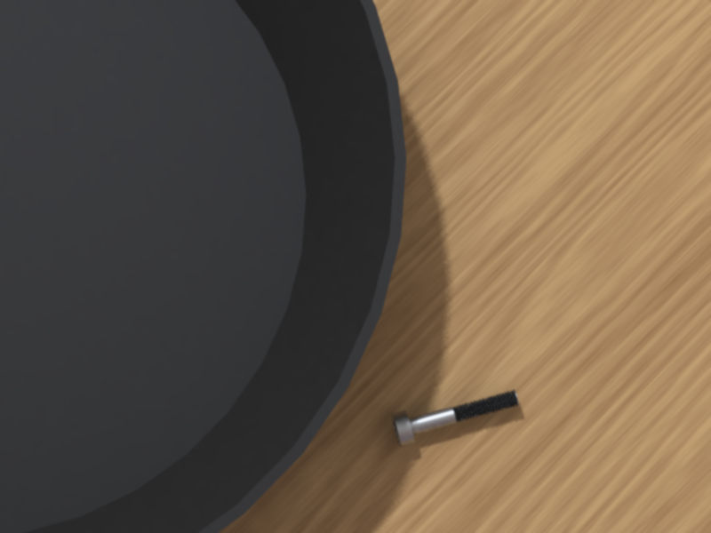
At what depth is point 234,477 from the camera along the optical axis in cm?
70.4

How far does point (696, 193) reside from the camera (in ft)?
2.471

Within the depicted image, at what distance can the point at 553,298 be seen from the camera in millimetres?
747

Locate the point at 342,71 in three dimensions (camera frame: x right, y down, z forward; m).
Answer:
(-0.003, -0.052, 0.730)

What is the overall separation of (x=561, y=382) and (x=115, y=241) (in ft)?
0.419

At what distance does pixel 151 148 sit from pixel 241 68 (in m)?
0.034

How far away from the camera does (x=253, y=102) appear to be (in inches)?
29.71

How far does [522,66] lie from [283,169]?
73 millimetres

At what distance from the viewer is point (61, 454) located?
735 millimetres

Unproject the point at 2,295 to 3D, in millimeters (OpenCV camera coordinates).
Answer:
(-96, 8, 744)

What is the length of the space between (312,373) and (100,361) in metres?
0.065

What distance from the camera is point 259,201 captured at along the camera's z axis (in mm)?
749

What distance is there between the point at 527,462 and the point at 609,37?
4.79 inches

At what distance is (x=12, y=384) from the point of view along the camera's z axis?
29.10 inches

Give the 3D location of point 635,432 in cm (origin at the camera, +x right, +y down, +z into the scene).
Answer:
(7.6, 4.5, 74.0)

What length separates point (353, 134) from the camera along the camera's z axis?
0.728 metres

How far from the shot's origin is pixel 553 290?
0.748 meters

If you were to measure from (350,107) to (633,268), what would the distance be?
0.298ft
